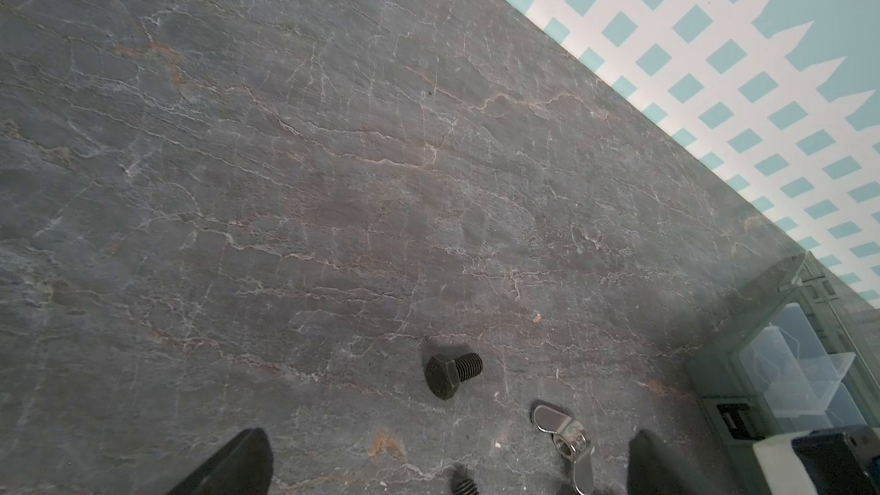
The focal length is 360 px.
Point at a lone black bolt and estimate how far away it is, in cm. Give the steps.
Pixel: (452, 376)
Edge pixels: (429, 387), (470, 352)
Size in pixels = √((470 - 429)² + (387 - 352)²) = 54 px
Actual size ≈ 3.2 cm
Distance from the camera = focal length · actual size / size in pixels = 360 · 3.2 / 54 = 21.3 cm
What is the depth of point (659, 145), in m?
0.465
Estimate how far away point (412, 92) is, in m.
0.305
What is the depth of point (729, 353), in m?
0.302
